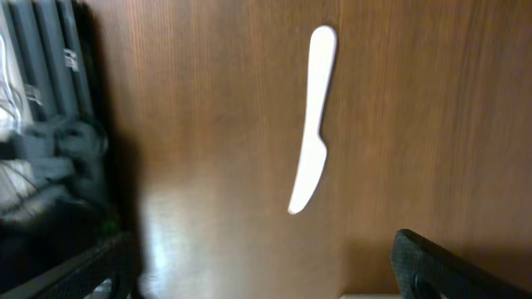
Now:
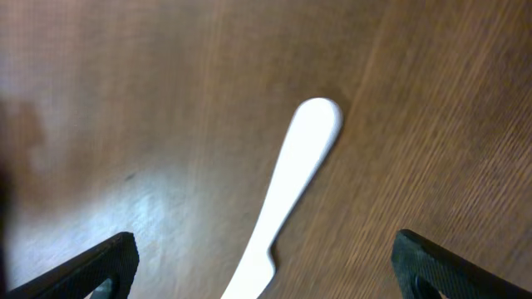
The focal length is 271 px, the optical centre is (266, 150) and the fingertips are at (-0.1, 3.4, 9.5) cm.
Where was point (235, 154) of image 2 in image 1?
[282, 79]
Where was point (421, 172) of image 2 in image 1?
[390, 54]
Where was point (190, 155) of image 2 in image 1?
[254, 89]
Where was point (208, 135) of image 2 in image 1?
[262, 72]
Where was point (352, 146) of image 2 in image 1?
[347, 51]
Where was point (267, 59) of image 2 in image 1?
[285, 15]
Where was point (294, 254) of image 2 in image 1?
[335, 135]
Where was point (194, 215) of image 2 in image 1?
[265, 130]
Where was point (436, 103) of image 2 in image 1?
[384, 11]
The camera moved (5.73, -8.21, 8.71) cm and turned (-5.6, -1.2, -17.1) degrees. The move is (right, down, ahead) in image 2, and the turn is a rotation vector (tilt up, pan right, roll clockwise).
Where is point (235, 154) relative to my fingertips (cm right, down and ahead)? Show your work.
In image 1: (282, 79)
Lens distortion: small
Without the rotation = (282, 79) rotated by (5.6, 1.2, 17.1) degrees = (313, 59)
Shift in y = 59 − 154 = -95 px
Pixels from centre = 59 − 150 = -91 px
Depth = (focal length × move down − pixels from centre × move ahead) ÷ shift = (271 × (-8.21) − (-91) × 8.71) ÷ (-95) = (-2224.91 − (-792.61)) ÷ (-95) = -1432.3 ÷ (-95) = 15.1 cm
Right of the camera = (x − centre x) × depth ÷ focal length = (235 − 266) × 15.1 ÷ 271 = -1.7 cm
Down from the camera = (y − centre y) × depth ÷ focal length = (154 − 150) × 15.1 ÷ 271 = 0.2 cm
From the fingertips = (right, down, depth) − fingertips = (-1.7, 0.2, 15.1) − (-0.1, 3.4, 9.5) = (-1.6, -3.2, 5.6) cm
Between the fingers? no
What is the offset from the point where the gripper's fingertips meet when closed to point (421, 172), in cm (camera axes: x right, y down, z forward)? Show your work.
In image 1: (390, 54)
Lens distortion: small
Without the rotation = (390, 54) rotated by (5.6, 1.2, 17.1) degrees = (429, 66)
Shift in y = 66 − 172 = -106 px
Pixels from centre = 66 − 150 = -84 px
Depth = (focal length × move down − pixels from centre × move ahead) ÷ shift = (271 × (-8.21) − (-84) × 8.71) ÷ (-106) = (-2224.91 − (-731.64)) ÷ (-106) = -1493.27 ÷ (-106) = 14.1 cm
Right of the camera = (x − centre x) × depth ÷ focal length = (421 − 266) × 14.1 ÷ 271 = 8.1 cm
Down from the camera = (y − centre y) × depth ÷ focal length = (172 − 150) × 14.1 ÷ 271 = 1.1 cm
From the fingertips = (right, down, depth) − fingertips = (8.1, 1.1, 14.1) − (-0.1, 3.4, 9.5) = (8.2, -2.3, 4.6) cm
Between the fingers? no
